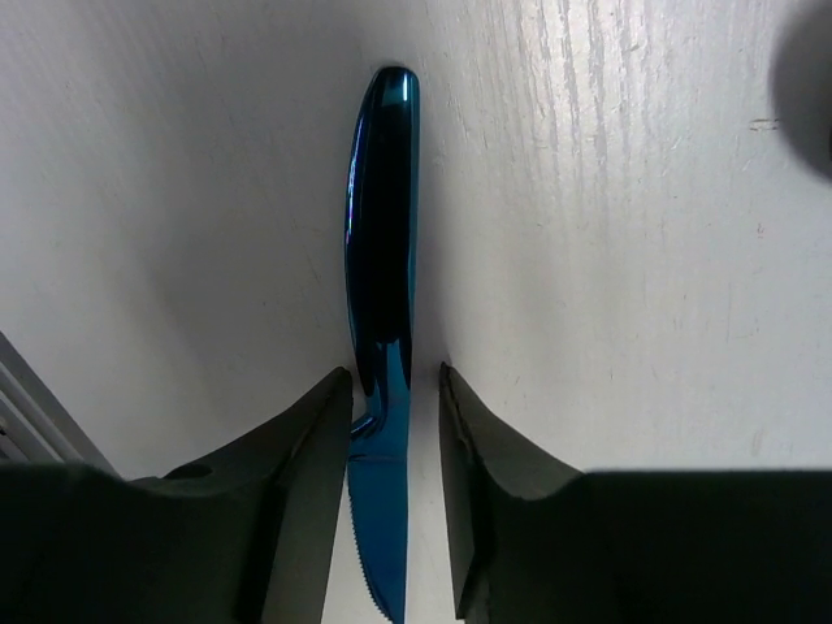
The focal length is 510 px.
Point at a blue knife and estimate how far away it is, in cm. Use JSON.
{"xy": [380, 252], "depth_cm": 12.0}
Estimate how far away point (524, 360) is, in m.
0.14
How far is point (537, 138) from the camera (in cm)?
11.2
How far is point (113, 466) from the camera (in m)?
0.17
